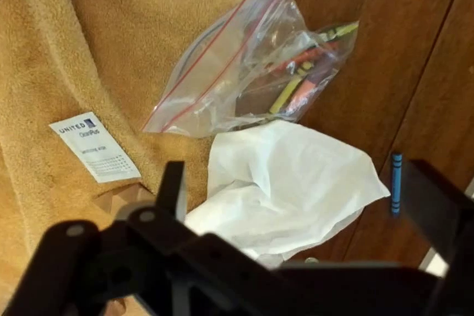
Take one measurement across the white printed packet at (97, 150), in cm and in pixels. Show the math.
Actual span ≈ 7.9 cm
Edges: (70, 118), (122, 179)
Apparent span = √((122 - 70)² + (179 - 118)²) = 80 px
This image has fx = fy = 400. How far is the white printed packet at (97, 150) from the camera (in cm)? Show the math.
Distance = focal length × actual span / apparent span = 400 × 7.9 / 80 = 39.5 cm
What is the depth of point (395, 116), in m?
0.384
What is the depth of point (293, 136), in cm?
37.1
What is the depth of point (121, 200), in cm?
40.0
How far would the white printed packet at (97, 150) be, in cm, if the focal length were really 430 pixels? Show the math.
Distance = focal length × actual span / apparent span = 430 × 7.9 / 80 = 42.5 cm
